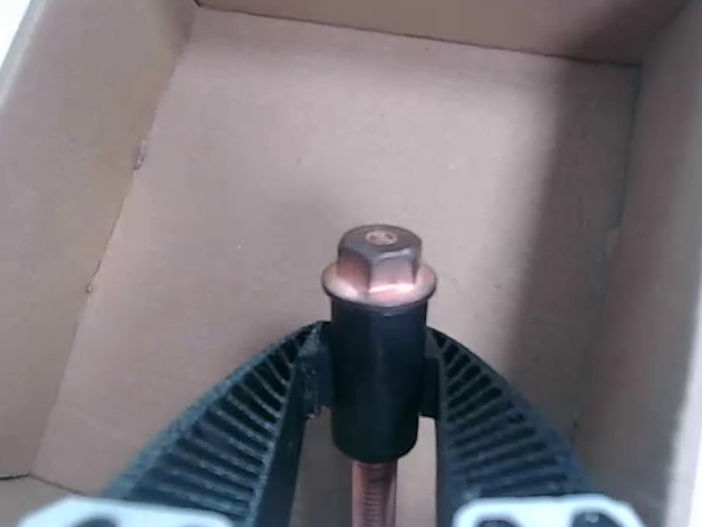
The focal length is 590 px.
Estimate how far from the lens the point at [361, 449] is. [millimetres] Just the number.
125
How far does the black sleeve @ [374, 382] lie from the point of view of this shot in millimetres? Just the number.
117
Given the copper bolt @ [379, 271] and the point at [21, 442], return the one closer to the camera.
copper bolt @ [379, 271]
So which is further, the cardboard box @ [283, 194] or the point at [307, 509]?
cardboard box @ [283, 194]
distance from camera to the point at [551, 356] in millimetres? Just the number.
147
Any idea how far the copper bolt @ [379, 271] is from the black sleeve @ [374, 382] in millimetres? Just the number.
24
